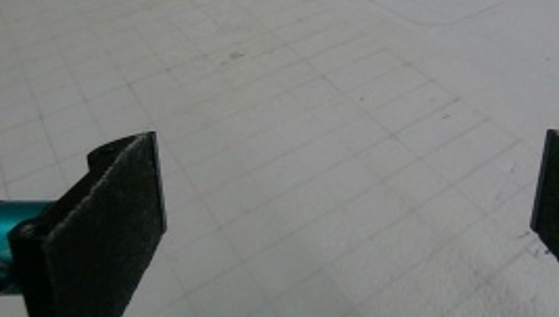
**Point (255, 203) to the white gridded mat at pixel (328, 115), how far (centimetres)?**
~6.5cm

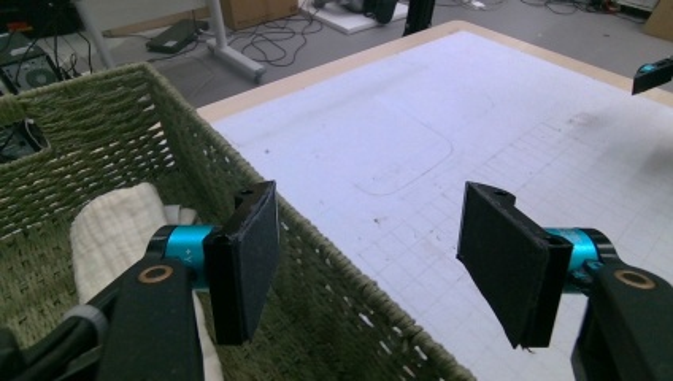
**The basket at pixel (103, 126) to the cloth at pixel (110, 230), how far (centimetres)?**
~10.2cm

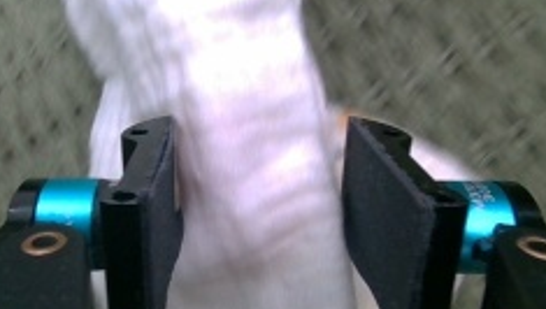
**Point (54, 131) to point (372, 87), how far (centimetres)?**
~10.2cm

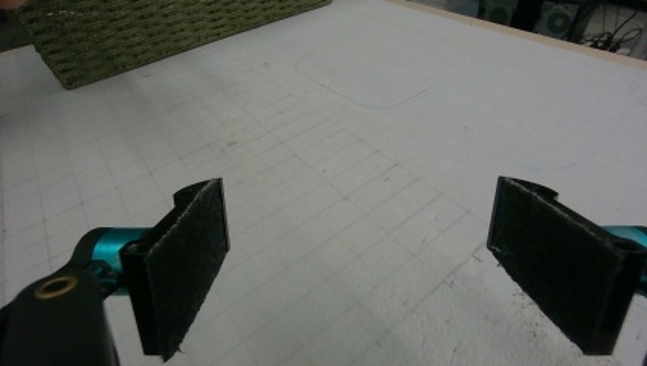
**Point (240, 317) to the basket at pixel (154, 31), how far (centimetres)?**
~36.1cm

